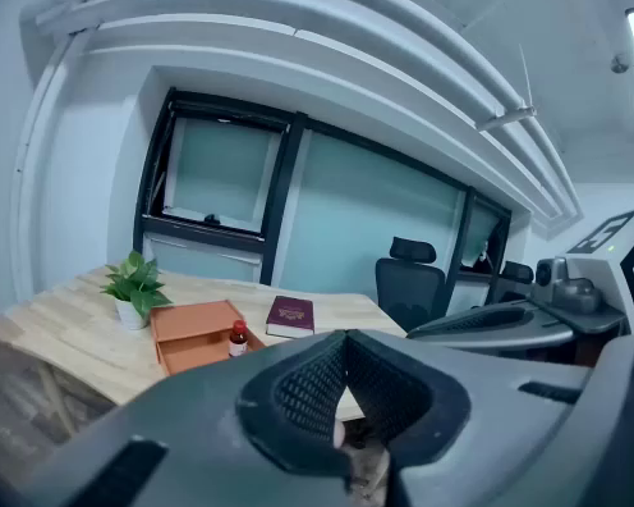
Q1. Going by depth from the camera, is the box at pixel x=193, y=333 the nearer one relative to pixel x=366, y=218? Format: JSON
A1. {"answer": true}

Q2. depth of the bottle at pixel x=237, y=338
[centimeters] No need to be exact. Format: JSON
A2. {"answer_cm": 46}

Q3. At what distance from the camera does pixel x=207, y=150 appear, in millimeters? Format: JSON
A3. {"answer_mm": 1199}

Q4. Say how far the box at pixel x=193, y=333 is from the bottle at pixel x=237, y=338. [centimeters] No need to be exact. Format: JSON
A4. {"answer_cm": 11}

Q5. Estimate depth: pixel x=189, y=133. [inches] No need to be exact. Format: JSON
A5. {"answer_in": 45}

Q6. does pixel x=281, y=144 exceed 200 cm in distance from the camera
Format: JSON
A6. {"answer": false}

